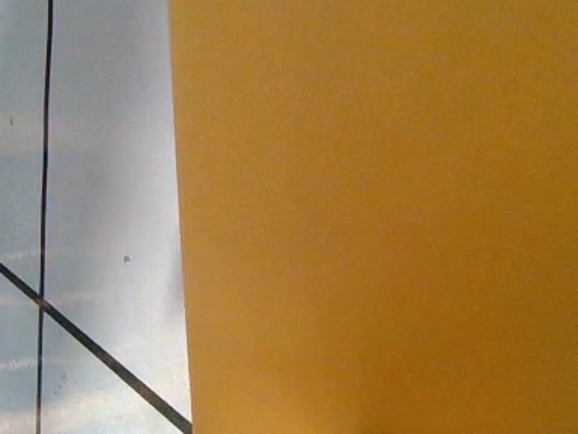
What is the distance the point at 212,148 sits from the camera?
10.4 centimetres

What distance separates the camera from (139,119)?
14.9 cm

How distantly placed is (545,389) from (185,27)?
8.0 cm

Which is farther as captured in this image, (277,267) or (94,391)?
(94,391)

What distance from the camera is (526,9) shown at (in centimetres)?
6.3

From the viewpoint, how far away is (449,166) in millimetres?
72

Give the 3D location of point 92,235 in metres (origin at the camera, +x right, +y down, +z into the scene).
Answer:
(-0.054, 0.006, 0.172)

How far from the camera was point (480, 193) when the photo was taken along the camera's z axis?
0.070m

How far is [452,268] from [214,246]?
0.162 feet

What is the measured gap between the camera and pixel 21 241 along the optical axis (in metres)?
0.218

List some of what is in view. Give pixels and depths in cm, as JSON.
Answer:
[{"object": "flat paper", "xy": [504, 189], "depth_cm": 6.7}]

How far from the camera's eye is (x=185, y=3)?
0.103 meters

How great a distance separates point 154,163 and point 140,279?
0.097 ft

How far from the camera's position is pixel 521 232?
6.7cm

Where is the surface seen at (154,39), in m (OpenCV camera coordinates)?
(-0.031, -0.040, 0.143)

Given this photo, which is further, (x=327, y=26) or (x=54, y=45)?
(x=54, y=45)
